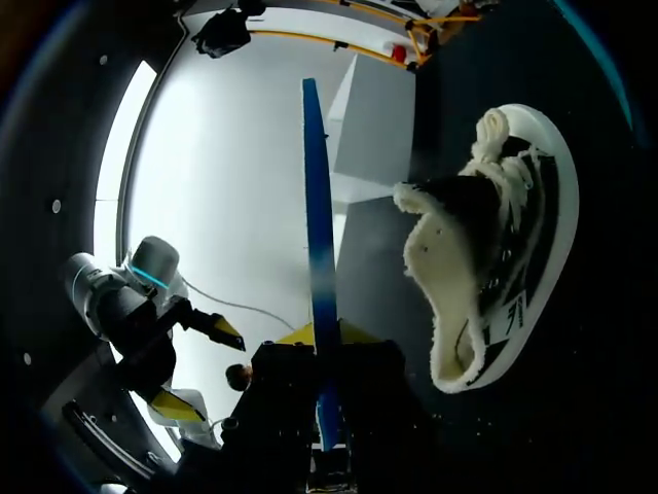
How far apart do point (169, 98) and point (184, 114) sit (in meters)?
0.334

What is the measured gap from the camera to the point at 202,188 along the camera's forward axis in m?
1.388

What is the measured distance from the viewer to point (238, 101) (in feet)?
4.473

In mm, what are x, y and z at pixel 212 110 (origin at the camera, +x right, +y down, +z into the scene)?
(-944, -1073, 1325)

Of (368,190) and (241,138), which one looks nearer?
(368,190)

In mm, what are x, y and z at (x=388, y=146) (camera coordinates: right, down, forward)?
(107, -176, 357)

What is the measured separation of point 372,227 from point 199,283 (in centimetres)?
152.4

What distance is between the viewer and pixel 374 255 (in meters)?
0.479

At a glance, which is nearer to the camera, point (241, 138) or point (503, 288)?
point (503, 288)

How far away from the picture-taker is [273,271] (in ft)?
5.120

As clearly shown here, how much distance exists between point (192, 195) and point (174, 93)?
106.5 cm

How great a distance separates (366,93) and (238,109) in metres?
1.522

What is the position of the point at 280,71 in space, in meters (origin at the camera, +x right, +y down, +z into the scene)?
(-0.416, -1.460, 1.383)

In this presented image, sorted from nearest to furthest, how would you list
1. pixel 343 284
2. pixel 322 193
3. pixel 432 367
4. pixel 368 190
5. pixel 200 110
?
pixel 322 193 < pixel 432 367 < pixel 368 190 < pixel 343 284 < pixel 200 110

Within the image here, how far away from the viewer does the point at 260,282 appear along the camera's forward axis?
5.081ft

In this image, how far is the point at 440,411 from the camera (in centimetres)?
17.7

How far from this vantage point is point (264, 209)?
1.508 metres

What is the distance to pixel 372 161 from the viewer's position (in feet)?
1.165

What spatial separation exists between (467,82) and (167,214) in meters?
1.883

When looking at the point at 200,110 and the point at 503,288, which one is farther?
the point at 200,110

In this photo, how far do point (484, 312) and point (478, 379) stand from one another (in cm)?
8.4

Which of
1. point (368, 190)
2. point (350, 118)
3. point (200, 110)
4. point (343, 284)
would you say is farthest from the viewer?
point (200, 110)

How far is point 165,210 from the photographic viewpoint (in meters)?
1.351
